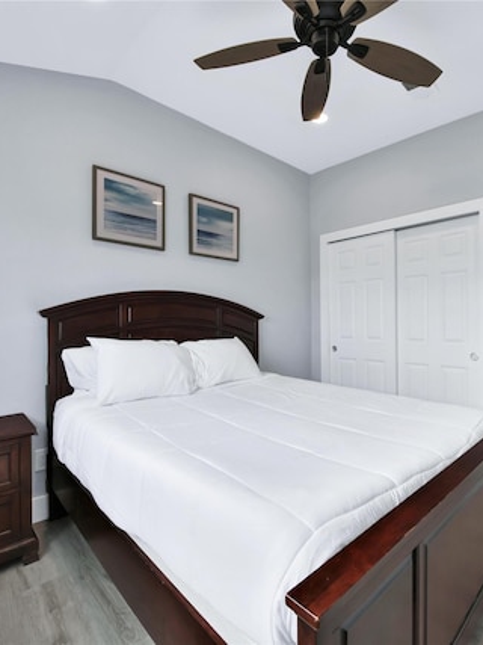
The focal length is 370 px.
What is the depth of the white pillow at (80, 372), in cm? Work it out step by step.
Edge pixels: (80, 346), (80, 391)
True size ~ 28.1 cm
Apparent size = 391 - 346 = 45 px
Depth = focal length * true size / apparent size = 370 * 28.1 / 45 = 231.0 cm
